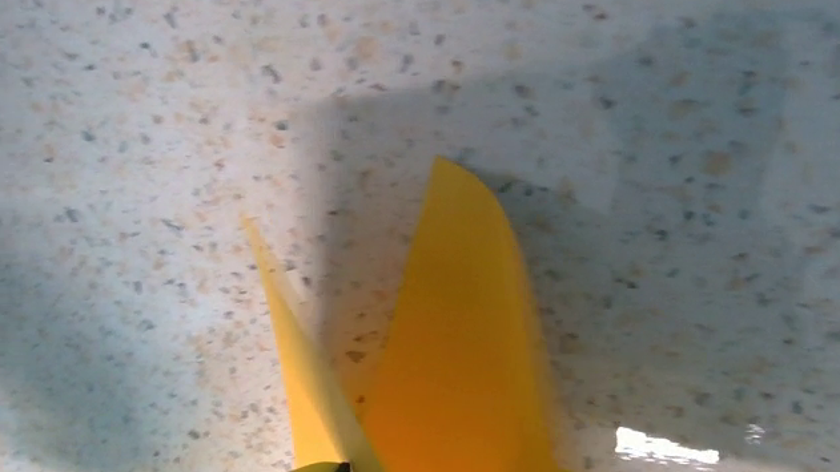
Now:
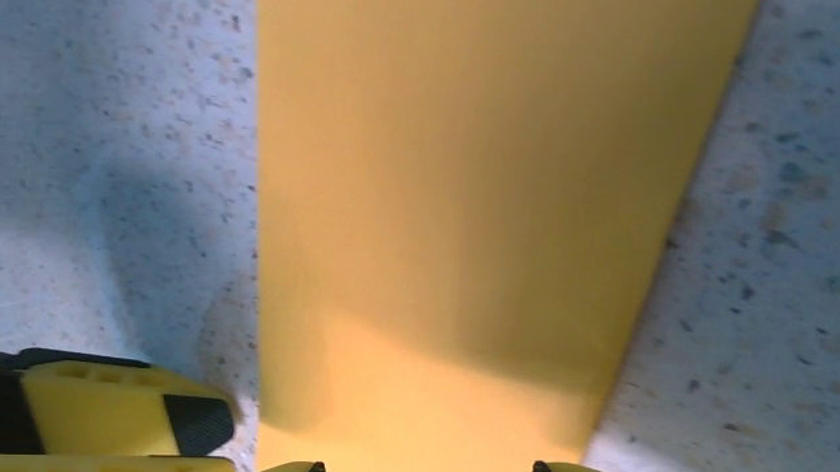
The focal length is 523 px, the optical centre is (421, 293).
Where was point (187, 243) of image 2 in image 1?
[86, 429]
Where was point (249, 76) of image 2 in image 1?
[150, 328]
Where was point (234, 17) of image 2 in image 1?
[136, 283]
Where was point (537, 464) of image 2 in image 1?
on the gripper
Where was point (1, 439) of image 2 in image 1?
out of view
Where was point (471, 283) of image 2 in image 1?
out of view
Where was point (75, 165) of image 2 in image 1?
out of view
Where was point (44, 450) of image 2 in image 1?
out of view
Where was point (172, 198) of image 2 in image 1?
[71, 391]
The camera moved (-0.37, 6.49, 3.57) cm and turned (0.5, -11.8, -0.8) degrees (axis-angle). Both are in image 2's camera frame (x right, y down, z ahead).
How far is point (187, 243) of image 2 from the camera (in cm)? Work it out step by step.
In image 1: (86, 429)
Lens distortion: small
With the camera's turn undone = (86, 429) rotated by (-0.5, 11.8, 0.8) degrees = (220, 417)
Shift in y = 417 - 243 = 174 px
Pixels from centre = 417 - 293 = 124 px
Depth = (focal length * move down - pixels from centre * move ahead) / shift = (523 * 6.49 - 124 * 3.57) / 174 = (3394.27 - 442.68) / 174 = 2951.59 / 174 = 17.0 cm
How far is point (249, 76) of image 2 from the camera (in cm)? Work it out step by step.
In image 1: (150, 328)
Lens distortion: small
With the camera's turn undone = (150, 328) rotated by (-0.5, 11.8, 0.8) degrees = (275, 327)
Shift in y = 327 - 76 = 251 px
Pixels from centre = 327 - 293 = 34 px
Depth = (focal length * move down - pixels from centre * move ahead) / shift = (523 * 6.49 - 34 * 3.57) / 251 = (3394.27 - 121.38) / 251 = 3272.89 / 251 = 13.0 cm
